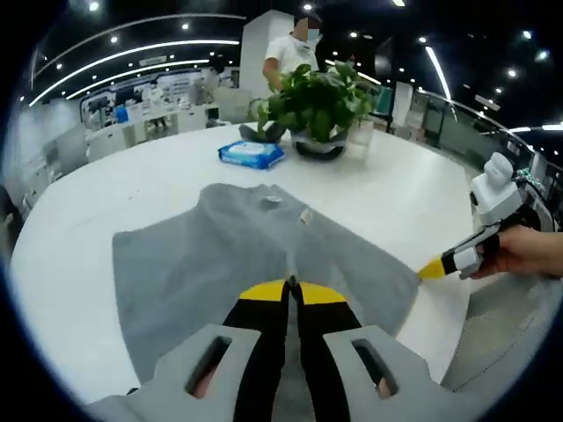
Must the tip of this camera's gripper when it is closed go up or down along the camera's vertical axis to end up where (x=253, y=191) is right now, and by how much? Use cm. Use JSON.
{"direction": "up", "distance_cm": 7.7}

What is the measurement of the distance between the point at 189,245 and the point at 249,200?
13.5 cm

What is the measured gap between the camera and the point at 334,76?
0.41 m

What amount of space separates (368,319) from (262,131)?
0.53 meters

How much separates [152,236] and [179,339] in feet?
0.60

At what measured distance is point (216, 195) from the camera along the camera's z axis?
0.29 metres

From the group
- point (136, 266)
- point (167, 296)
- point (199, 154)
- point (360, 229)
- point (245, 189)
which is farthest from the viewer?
point (199, 154)

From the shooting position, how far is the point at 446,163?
88.4 cm

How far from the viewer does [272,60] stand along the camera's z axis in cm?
113.4

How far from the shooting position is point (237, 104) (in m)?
2.02

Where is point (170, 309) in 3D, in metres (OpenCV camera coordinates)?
(-0.130, 0.115, 0.150)

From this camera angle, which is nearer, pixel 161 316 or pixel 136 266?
pixel 161 316

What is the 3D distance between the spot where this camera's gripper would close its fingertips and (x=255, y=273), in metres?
0.10

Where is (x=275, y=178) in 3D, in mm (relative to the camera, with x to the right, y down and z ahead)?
(-31, -60, 434)

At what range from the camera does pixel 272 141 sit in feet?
1.89

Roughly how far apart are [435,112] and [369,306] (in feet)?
21.71

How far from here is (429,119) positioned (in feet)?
13.69

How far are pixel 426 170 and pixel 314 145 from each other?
560mm

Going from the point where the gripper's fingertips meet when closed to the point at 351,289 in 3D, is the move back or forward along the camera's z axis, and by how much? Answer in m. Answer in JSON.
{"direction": "forward", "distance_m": 0.077}

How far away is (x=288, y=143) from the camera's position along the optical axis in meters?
0.68

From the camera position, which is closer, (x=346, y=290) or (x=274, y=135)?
(x=346, y=290)

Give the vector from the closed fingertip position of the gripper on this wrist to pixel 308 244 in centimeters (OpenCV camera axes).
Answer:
(3.0, 0.6, 13.2)

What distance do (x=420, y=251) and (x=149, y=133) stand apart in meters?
4.98

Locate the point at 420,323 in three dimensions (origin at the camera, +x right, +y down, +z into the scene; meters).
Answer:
(0.163, 0.147, 0.150)

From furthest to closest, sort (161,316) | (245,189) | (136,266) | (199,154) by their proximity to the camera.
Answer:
(199,154)
(245,189)
(136,266)
(161,316)

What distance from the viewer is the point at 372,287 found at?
20.3 centimetres

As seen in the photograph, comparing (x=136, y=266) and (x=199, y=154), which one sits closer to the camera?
(x=136, y=266)
